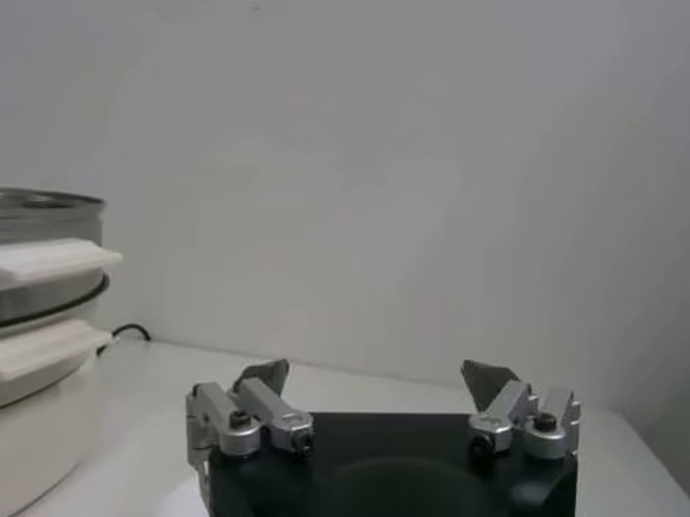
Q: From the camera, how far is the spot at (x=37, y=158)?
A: approximately 69.7 cm
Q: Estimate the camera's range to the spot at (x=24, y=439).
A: approximately 32.3 cm
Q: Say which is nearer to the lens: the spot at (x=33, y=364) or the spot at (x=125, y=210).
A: the spot at (x=33, y=364)
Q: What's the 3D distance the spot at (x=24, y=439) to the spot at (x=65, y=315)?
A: approximately 8.7 cm
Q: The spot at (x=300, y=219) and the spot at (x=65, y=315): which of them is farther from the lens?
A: the spot at (x=300, y=219)
